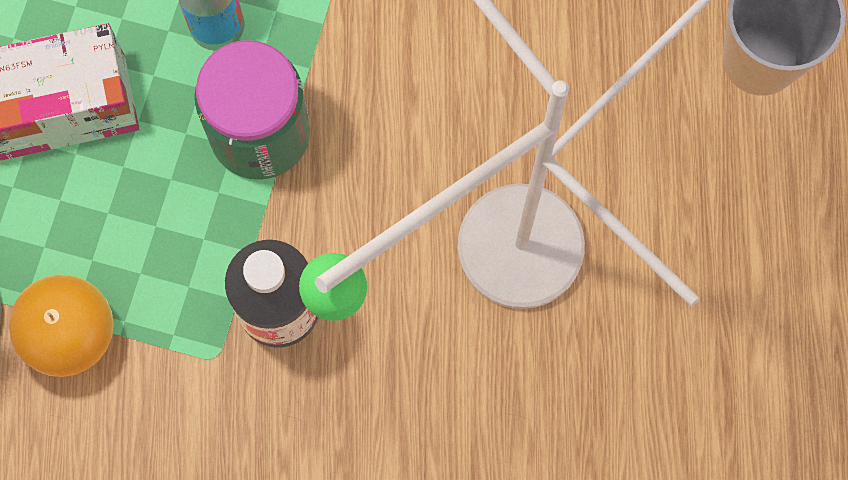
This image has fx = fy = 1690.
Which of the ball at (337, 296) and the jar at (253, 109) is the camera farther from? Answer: The jar
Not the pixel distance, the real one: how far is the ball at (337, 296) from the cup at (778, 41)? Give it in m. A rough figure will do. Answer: 0.4 meters
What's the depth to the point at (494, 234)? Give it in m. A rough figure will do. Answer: 1.4 meters
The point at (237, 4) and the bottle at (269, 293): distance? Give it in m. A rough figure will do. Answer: 0.3 meters
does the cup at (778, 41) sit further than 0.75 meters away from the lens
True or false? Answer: True
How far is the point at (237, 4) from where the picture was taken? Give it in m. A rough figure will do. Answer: 1.4 meters
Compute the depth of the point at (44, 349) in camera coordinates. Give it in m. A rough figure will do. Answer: 1.3 meters
